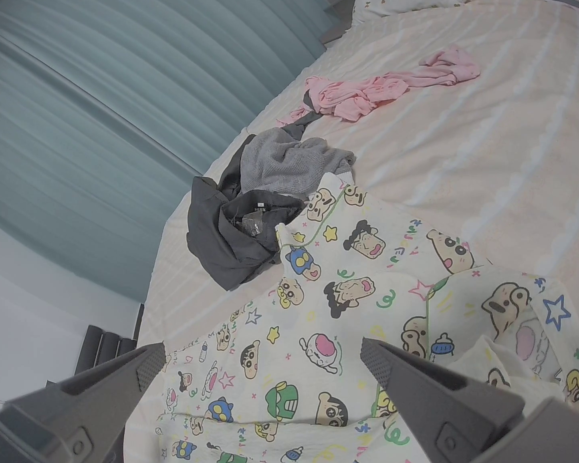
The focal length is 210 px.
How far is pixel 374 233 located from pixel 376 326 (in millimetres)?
105

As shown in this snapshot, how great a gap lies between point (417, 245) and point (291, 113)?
1.948ft

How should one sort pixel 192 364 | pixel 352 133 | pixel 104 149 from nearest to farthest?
pixel 192 364 → pixel 352 133 → pixel 104 149

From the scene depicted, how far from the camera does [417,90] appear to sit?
0.33 metres

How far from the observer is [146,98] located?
1.02m

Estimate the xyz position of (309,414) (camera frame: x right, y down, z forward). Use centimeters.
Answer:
(2.7, 18.6, 17.0)

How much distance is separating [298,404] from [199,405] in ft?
0.64

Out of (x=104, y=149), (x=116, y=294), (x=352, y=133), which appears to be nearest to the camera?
(x=352, y=133)

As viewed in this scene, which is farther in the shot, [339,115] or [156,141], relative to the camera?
[156,141]

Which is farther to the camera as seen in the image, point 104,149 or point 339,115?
point 104,149

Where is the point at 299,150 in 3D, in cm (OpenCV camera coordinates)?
(1.9, -13.6, 34.4)

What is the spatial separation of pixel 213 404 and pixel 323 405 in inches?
7.27

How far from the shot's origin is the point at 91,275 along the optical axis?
1505 mm

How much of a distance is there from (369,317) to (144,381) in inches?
7.65

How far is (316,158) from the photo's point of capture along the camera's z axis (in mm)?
321

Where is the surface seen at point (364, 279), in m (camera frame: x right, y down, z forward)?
(0.083, 0.051, 0.221)

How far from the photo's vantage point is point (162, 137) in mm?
1186

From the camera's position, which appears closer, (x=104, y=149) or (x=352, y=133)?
(x=352, y=133)

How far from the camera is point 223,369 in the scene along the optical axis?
274 mm

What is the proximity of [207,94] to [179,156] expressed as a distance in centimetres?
47.0

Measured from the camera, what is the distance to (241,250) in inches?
13.00

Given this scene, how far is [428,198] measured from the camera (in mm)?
222

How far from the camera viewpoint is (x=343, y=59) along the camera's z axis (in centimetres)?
66.3
